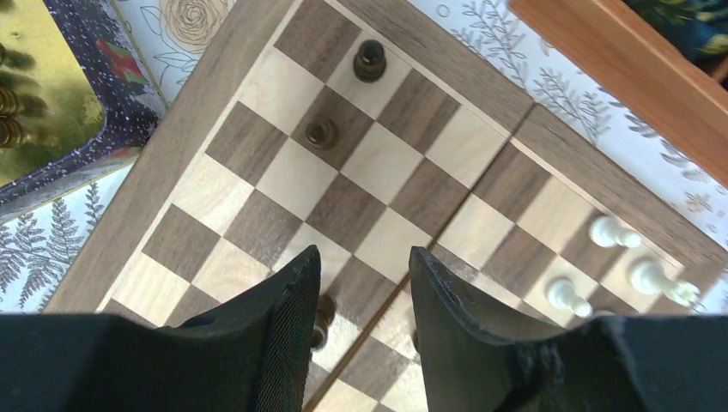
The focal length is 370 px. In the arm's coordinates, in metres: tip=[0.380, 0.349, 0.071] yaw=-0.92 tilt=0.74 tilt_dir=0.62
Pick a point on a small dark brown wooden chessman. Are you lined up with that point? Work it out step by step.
Small dark brown wooden chessman: at (370, 59)
Spot straight below the gripper: (364, 235)
Offset right in the image ~ 0.002 m
Offset up in the image ~ 0.079 m
Image right, in the arm's axes = (cos(yaw), sin(yaw)) = (cos(-0.92), sin(-0.92)) = (0.606, -0.796)
Image up, in the arm's axes = (-sin(yaw), cos(yaw)) = (0.796, 0.606)
Move = offset right * image right + offset up * image up = 0.002 * (0.606, -0.796) + 0.079 * (0.796, 0.606) = (0.064, 0.046) m
Target = tip + move = (0.380, 0.349) + (0.064, 0.046) = (0.444, 0.395) m
Distance to move = sqrt(0.064**2 + 0.046**2) = 0.079 m
Lined up (within 0.02 m)? 0.079 >= 0.02, so no
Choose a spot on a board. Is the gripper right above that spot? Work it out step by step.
Board: at (456, 173)
Spot straight below the gripper: (364, 235)
Offset right in the image ~ 0.046 m
Offset up in the image ~ 0.030 m
Image right, in the arm's axes = (cos(yaw), sin(yaw)) = (cos(-0.92), sin(-0.92)) = (0.606, -0.796)
Image up, in the arm's axes = (-sin(yaw), cos(yaw)) = (0.796, 0.606)
Move = offset right * image right + offset up * image up = 0.046 * (0.606, -0.796) + 0.030 * (0.796, 0.606) = (0.052, -0.018) m
Target = tip + move = (0.380, 0.349) + (0.052, -0.018) = (0.432, 0.331) m
Distance to move = sqrt(0.052**2 + (-0.018)**2) = 0.055 m
Lined up (within 0.02 m)? 0.055 >= 0.02, so no
